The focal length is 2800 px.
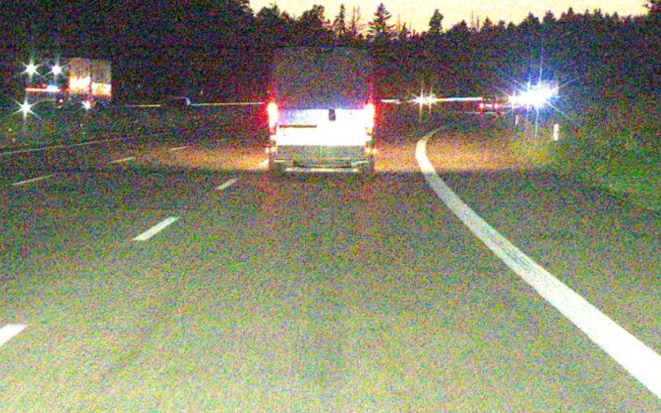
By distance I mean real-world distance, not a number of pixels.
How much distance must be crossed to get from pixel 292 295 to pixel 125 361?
5.56 metres

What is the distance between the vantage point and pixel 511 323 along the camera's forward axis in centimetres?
1919

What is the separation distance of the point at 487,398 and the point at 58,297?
735 cm

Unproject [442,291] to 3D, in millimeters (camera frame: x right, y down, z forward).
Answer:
(907, 677, 22545)

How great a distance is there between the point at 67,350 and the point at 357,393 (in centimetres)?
285

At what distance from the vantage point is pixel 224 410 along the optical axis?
1381cm

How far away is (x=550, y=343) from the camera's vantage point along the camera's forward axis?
701 inches

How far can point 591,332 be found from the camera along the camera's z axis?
61.3 feet

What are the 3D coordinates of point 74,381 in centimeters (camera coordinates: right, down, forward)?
(-138, 94, 1513)

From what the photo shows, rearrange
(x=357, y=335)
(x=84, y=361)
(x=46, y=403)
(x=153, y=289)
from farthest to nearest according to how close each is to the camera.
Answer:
(x=153, y=289) > (x=357, y=335) > (x=84, y=361) > (x=46, y=403)

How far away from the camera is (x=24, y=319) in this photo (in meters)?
19.2

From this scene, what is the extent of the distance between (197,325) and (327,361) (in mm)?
2508

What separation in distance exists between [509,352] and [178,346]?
2.02m

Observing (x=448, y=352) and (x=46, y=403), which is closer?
(x=46, y=403)

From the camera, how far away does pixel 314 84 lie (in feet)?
167

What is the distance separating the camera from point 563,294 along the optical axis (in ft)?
72.6

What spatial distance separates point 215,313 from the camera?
19.7 metres

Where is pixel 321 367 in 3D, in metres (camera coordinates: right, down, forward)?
(-0.05, 0.92, 16.09)

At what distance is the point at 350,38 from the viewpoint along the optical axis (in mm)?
51011

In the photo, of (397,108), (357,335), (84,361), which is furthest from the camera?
(397,108)

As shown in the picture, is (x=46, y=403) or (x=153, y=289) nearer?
(x=46, y=403)

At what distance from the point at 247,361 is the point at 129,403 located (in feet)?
8.03

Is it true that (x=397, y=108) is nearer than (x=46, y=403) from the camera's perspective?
No
